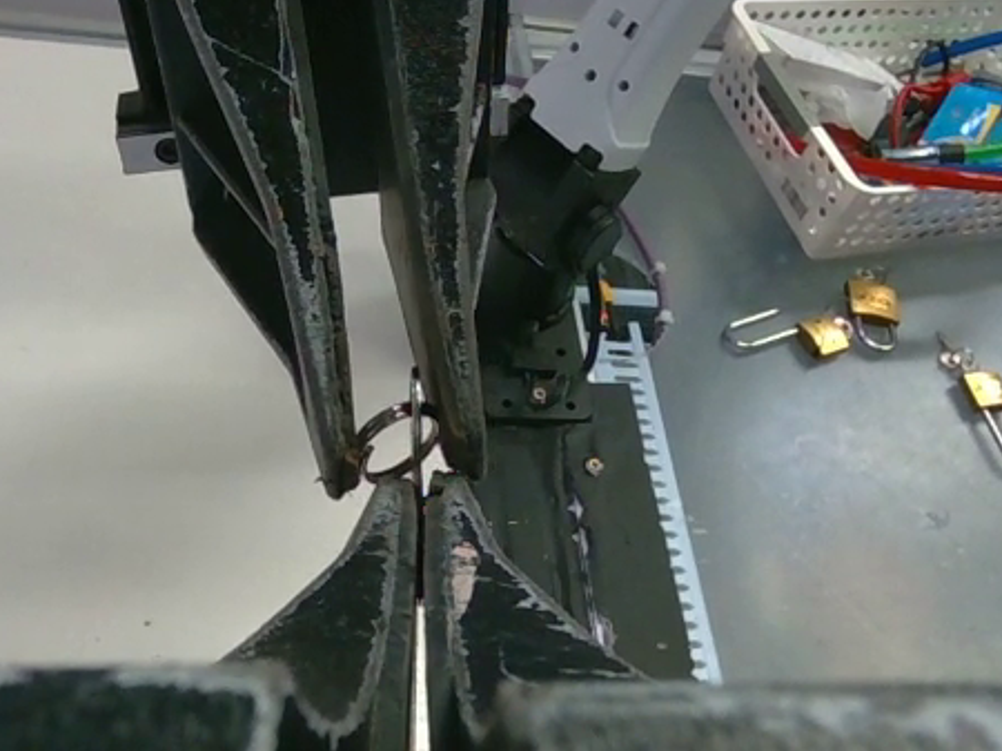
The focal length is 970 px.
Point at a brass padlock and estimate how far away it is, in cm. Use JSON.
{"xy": [869, 295], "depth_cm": 68.5}
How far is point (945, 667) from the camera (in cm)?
54.3
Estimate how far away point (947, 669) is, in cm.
54.3
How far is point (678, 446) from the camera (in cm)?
59.6
